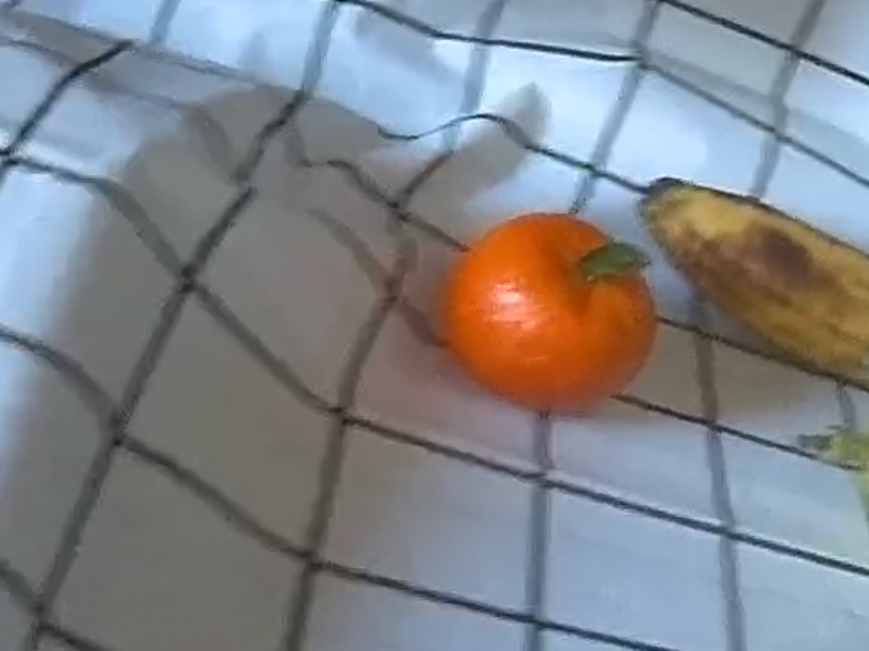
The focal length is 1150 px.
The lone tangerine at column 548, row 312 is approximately 4.9 cm in width.
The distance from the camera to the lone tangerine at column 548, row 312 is 25.2 cm.
